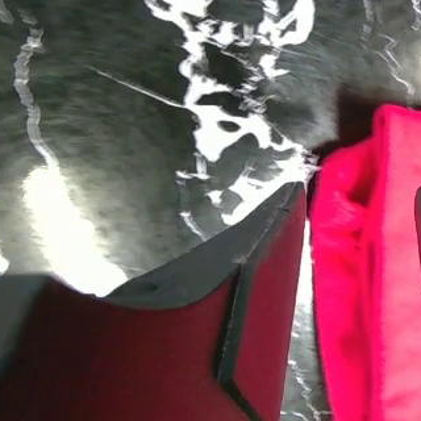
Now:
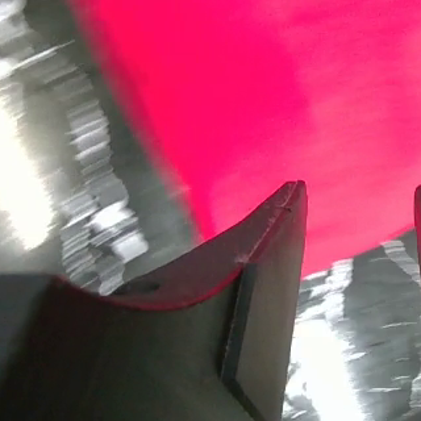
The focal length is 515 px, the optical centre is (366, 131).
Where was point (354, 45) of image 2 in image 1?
out of view
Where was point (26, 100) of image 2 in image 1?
out of view
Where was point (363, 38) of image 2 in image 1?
out of view
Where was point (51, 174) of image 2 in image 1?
out of view
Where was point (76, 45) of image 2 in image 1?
out of view
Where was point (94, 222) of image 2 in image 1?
out of view
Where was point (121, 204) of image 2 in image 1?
out of view
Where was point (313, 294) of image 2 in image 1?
out of view
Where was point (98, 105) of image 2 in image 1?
out of view
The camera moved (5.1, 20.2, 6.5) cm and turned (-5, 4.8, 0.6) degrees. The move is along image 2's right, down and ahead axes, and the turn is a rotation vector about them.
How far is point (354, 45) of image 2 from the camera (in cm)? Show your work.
Same point in image 1: out of view, so can't triangulate
Depth by eye ≈ 21.0 cm
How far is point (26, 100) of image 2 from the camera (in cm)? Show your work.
Same point in image 1: out of view, so can't triangulate
Depth by eye ≈ 18.8 cm
